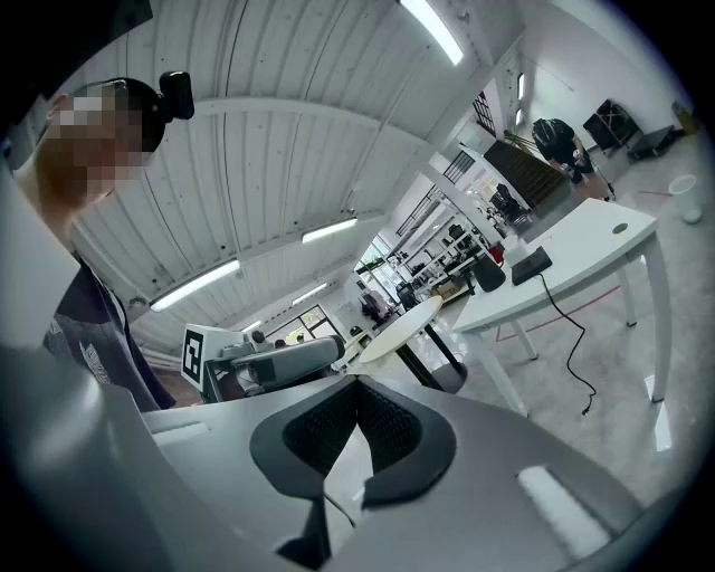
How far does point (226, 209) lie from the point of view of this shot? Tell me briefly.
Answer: About 1.49 meters from the camera.
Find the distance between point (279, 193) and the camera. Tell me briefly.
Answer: Point (279, 193) sits about 1.88 meters away.
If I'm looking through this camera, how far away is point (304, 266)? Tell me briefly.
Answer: That's 4.01 meters.
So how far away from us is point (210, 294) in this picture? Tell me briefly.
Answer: Looks like 2.34 meters.
